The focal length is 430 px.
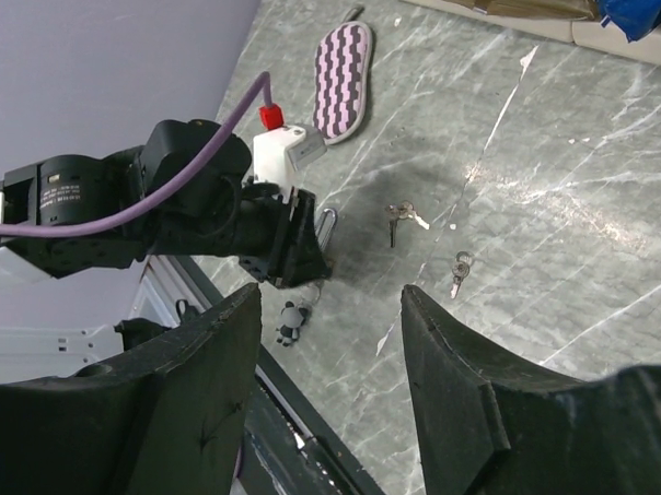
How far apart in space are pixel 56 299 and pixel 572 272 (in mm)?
817

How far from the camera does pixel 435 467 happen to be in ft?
0.31

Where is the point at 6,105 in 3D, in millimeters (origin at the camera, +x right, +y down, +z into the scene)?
(-451, -198, 605)

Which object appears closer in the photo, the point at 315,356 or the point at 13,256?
the point at 13,256

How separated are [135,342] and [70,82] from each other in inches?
15.70

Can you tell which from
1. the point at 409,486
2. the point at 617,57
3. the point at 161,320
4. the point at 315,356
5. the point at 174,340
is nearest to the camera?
the point at 174,340

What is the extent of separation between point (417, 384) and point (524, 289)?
0.27 m

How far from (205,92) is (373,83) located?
381mm

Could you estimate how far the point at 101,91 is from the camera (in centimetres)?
66.4

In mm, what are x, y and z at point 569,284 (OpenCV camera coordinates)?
(185, 29, 325)

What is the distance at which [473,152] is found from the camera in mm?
398

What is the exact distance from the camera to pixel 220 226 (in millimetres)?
350

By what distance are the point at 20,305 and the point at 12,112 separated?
32.8 centimetres

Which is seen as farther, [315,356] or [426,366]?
[315,356]

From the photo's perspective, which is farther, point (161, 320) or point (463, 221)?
point (161, 320)

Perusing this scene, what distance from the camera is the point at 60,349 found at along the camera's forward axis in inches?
19.00

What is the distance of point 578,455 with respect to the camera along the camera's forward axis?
0.137ft

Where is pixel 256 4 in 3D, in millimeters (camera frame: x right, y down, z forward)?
(-128, -421, 739)

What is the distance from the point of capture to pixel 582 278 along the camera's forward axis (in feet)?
1.05

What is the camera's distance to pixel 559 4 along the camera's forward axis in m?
0.32

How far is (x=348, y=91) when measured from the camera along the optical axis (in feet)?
1.65

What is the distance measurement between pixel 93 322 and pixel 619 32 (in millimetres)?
907

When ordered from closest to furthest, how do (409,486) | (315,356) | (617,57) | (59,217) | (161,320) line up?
(59,217) < (617,57) < (409,486) < (315,356) < (161,320)
